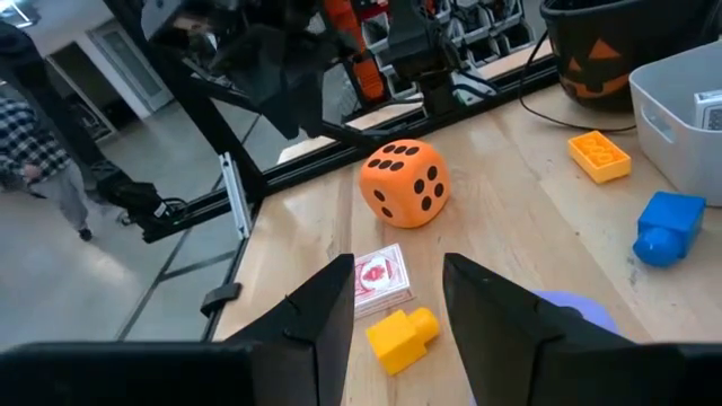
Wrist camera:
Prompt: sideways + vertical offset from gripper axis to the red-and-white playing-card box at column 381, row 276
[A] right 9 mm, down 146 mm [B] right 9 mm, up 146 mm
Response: A

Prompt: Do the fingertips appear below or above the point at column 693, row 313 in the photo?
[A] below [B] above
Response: B

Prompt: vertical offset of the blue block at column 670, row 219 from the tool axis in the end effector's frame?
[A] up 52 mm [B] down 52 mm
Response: B

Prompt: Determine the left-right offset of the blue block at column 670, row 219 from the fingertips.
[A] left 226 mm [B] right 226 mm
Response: B

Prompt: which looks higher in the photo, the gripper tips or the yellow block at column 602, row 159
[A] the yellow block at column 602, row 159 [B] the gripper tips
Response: A

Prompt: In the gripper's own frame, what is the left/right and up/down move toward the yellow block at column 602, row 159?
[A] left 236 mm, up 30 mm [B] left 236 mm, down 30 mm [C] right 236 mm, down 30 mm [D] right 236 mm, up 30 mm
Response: C

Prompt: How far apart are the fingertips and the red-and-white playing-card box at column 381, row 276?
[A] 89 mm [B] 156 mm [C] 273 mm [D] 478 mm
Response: C

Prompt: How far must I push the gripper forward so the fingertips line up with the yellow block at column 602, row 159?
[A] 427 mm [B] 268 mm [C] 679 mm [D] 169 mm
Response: B

